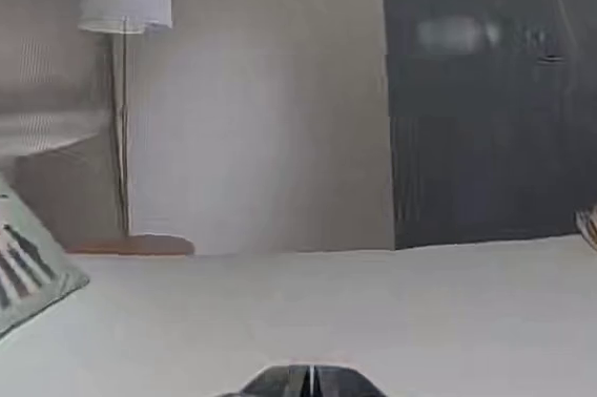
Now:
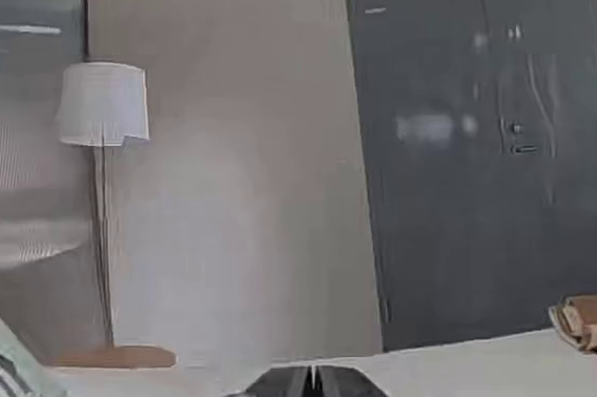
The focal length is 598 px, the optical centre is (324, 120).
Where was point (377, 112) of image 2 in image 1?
[402, 13]
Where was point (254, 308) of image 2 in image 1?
[270, 202]
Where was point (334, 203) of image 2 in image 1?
[355, 100]
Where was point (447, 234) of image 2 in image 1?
[465, 138]
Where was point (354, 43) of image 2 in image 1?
out of view
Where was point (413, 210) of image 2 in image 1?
[433, 112]
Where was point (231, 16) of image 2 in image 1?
out of view
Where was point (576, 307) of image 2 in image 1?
out of view
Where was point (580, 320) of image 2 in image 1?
out of view
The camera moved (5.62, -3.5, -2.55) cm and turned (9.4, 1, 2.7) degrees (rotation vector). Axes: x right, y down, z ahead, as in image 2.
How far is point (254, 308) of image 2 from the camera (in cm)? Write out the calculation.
Same point in image 1: (270, 202)
Lens distortion: too large to triangulate
Depth by eye ≈ 286.7 cm
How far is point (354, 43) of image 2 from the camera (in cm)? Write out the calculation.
Same point in image 1: out of view, so can't triangulate
Depth by eye ≈ 304.8 cm
